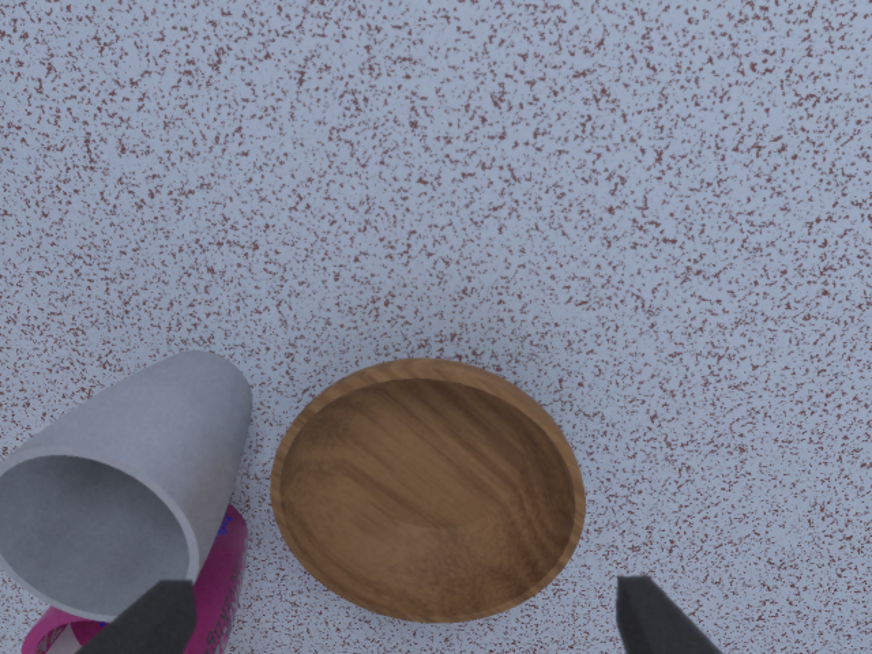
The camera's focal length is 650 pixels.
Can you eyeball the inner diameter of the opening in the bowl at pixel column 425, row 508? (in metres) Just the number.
0.100
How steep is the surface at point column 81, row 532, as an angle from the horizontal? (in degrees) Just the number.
84
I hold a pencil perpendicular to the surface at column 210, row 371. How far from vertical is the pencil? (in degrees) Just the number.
78
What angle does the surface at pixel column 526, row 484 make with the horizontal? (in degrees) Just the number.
41
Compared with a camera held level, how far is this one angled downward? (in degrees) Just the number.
65
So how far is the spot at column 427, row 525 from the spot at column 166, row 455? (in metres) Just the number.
0.118
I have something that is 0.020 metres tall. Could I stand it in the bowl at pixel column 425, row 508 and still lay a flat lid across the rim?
yes
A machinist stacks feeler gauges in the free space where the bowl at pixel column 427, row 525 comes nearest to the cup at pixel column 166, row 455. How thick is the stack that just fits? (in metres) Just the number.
0.010
